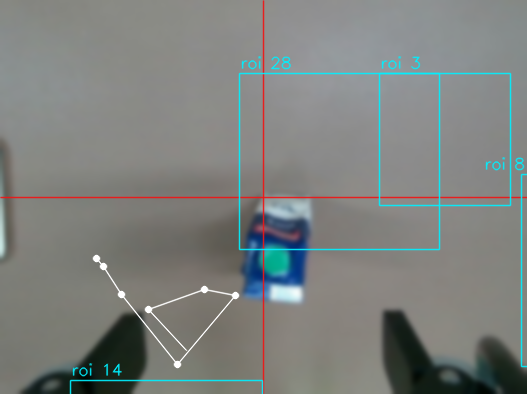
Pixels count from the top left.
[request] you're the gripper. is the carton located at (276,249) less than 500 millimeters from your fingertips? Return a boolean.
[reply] true
